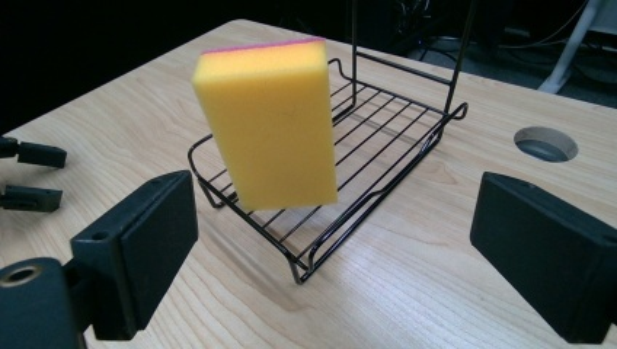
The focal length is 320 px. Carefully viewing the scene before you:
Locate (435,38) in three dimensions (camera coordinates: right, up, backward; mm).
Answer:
(701, 745, -1726)

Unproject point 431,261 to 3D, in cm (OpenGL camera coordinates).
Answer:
(8.9, -6.3, -22.7)

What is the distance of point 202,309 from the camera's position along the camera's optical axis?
0.22 metres

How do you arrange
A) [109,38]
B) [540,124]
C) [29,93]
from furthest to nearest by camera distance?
[109,38] → [29,93] → [540,124]

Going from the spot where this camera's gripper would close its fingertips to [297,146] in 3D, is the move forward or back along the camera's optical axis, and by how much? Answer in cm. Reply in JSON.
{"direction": "forward", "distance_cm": 7.4}

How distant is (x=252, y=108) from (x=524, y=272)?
136 millimetres

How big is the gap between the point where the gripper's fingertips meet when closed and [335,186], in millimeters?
101

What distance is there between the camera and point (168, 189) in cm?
8.0

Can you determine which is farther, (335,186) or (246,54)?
(335,186)

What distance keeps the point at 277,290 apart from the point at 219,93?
0.467ft

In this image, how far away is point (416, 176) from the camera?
0.927ft

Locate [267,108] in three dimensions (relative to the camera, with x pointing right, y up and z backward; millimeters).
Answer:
(-22, 35, -168)

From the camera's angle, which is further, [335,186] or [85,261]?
[335,186]

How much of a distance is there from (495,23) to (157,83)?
4.345 ft

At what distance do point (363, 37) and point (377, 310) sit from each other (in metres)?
1.56

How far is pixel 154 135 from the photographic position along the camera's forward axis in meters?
0.38

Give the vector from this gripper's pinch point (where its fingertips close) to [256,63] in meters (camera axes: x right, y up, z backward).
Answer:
(-0.035, 0.063, -0.047)

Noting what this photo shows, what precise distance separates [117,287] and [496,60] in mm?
1901

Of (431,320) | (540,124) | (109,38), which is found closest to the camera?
(431,320)

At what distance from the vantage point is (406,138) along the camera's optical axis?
1.040ft

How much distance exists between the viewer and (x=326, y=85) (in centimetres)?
15.8

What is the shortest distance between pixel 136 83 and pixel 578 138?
1.822ft

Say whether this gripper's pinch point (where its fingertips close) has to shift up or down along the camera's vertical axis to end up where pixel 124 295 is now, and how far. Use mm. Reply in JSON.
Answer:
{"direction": "down", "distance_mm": 18}

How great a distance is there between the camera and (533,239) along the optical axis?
73 mm

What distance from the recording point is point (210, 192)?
29.8 cm

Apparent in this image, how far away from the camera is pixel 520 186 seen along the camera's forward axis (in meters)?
0.08

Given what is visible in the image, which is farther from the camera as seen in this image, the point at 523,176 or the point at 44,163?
the point at 44,163
